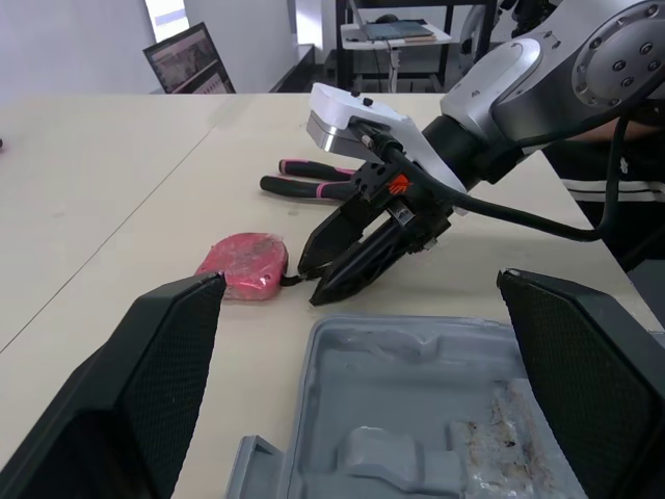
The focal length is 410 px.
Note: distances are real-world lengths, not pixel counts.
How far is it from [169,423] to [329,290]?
0.19 metres

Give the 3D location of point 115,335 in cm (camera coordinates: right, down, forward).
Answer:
(-3.5, 1.4, 6.7)

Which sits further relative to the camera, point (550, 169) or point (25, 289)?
point (550, 169)

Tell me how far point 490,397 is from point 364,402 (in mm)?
63

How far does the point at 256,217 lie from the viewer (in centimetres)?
35.8

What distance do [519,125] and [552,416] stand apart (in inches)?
7.30

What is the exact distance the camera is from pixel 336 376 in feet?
0.70

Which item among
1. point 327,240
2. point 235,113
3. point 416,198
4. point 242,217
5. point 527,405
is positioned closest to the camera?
point 527,405

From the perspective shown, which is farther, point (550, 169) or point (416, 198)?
point (550, 169)

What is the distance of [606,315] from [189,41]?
0.99 metres

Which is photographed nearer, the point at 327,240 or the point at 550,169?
the point at 327,240

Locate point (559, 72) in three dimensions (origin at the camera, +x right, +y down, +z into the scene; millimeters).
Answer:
(120, -91, 202)

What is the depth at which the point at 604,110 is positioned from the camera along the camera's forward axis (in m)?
0.20

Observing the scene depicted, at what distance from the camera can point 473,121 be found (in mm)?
231

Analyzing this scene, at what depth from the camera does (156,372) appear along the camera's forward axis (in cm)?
6.5

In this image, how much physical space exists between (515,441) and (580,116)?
16.5 cm

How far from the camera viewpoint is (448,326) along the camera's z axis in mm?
226

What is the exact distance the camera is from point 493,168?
238 mm

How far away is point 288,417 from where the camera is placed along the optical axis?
20.4 cm

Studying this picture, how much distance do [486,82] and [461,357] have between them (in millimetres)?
157

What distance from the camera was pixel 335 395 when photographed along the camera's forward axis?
0.674 ft

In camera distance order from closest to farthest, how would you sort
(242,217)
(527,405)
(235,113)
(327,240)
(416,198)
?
(527,405), (416,198), (327,240), (242,217), (235,113)

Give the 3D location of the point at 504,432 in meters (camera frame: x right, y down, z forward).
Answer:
(0.083, 0.084, 0.184)
